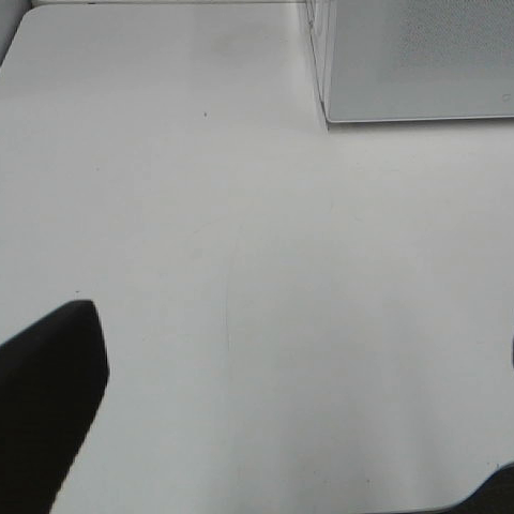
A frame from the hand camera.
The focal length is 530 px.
Operator: Tell me how to nudge the arm so it's aiming right at the microwave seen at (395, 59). Answer in cm.
Robot: right: 8.1 centimetres; up: 4.9 centimetres
Operator: How far past the fingertips, in the pointing direction, is the microwave? Answer in cm.
Robot: 40.1 centimetres
